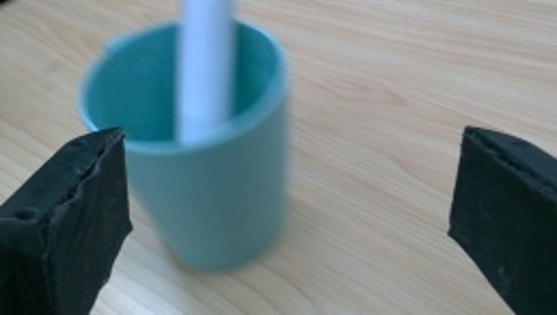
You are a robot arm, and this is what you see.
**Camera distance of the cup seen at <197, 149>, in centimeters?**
Estimated at 17.0 cm.

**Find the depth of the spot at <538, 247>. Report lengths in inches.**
About 3.0 in from the camera.

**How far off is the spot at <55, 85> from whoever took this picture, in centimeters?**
I'd say 36.3 cm.

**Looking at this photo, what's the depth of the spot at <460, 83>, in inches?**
Estimated at 12.8 in.

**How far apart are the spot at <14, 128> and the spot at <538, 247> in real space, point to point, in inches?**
~13.7 in

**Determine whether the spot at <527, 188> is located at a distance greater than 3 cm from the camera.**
Yes

